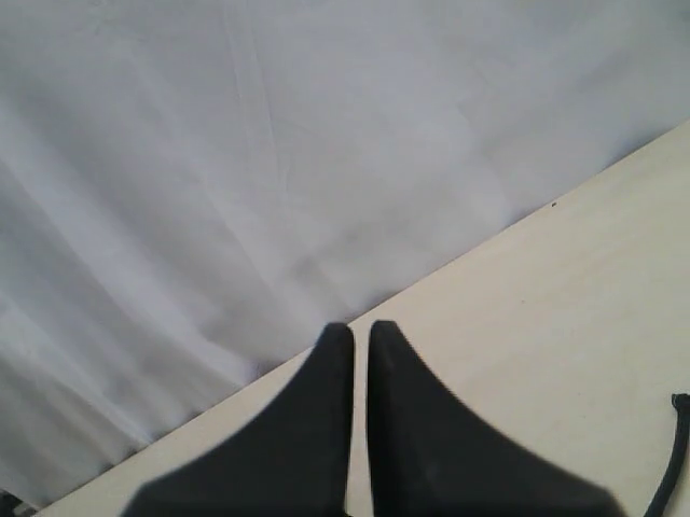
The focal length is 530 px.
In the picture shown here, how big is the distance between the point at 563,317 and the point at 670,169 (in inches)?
9.74

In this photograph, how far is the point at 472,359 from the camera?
54.7 cm

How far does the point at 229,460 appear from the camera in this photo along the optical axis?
0.06 metres

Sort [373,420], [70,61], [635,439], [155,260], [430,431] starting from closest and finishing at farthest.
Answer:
[430,431], [373,420], [635,439], [70,61], [155,260]

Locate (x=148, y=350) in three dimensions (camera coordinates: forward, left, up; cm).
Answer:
(76.9, 28.1, -16.3)

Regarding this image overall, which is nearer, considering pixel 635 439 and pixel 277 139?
pixel 635 439

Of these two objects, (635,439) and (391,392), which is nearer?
(391,392)

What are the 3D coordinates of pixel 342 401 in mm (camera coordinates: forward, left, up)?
(82, 0, -25)

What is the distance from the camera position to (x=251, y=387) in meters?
0.78

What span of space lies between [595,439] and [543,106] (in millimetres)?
415

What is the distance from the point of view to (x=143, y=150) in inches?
25.25

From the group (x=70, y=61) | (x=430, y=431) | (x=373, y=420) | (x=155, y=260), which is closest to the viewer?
(x=430, y=431)

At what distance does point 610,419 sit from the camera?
398 millimetres

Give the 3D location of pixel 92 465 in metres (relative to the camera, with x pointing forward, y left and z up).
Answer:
(0.847, 0.398, -0.361)

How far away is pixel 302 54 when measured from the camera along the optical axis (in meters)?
0.61

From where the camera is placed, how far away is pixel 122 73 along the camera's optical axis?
60.2cm

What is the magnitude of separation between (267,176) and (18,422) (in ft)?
1.79

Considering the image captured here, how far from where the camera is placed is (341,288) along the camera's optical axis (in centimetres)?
75.5

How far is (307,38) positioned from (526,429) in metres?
0.46

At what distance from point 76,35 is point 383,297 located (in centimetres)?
49.9

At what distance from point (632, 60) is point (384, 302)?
17.13 inches

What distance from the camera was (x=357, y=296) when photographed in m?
0.76
